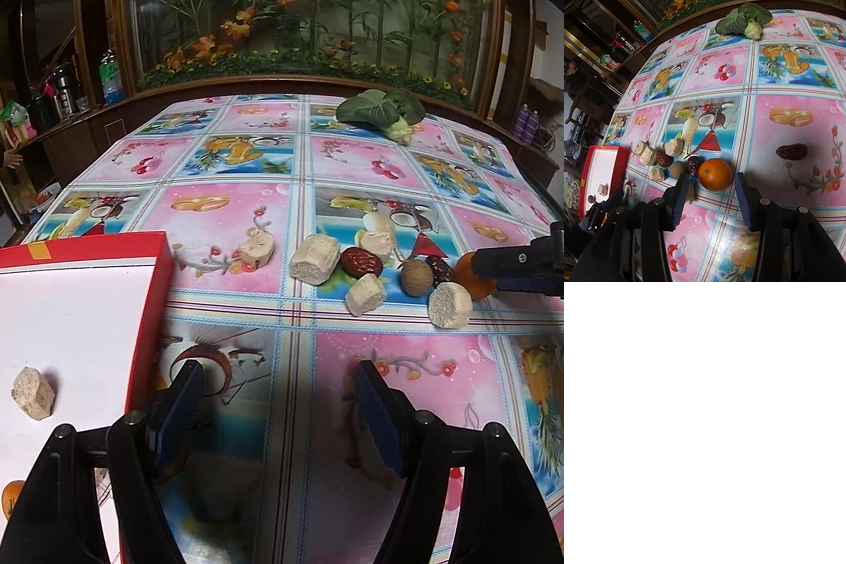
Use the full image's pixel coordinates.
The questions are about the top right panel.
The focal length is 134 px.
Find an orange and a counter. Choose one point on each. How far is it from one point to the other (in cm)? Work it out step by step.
Orange: pixel (715, 174), depth: about 11.7 cm
Counter: pixel (799, 104), depth: about 12.9 cm
Gap across the image: about 12.6 cm
Depth gap = 12.9 - 11.7 = 1.2 cm
Straight-line distance = sqrt(gap across the image^2 + depth gap^2) = sqrt(12.6^2 + 1.2^2) = 12.7 cm
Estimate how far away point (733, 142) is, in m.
0.151
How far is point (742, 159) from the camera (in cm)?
13.9
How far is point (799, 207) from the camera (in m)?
0.064
